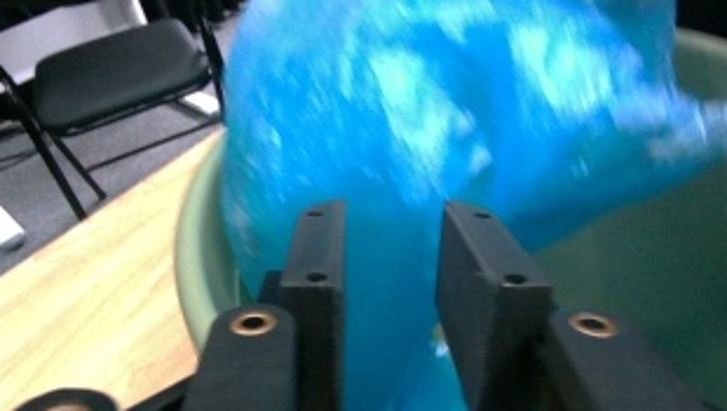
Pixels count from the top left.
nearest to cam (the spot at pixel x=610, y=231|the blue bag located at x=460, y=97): The blue bag located at x=460, y=97.
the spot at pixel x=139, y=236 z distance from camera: 45.2 centimeters.
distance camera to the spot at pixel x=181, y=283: 13.7 centimeters.
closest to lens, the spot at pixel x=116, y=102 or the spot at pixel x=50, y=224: The spot at pixel x=116, y=102.
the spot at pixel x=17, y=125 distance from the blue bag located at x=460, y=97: 213.9 centimeters.
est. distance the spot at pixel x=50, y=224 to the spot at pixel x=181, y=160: 116.2 centimeters.
